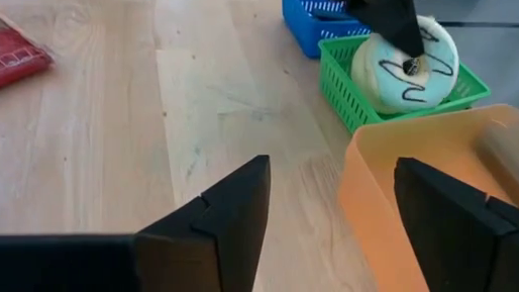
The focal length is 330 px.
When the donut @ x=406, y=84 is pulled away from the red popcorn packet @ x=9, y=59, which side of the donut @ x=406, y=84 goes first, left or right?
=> Right.
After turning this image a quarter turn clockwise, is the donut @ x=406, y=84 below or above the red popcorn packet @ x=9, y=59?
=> Below.
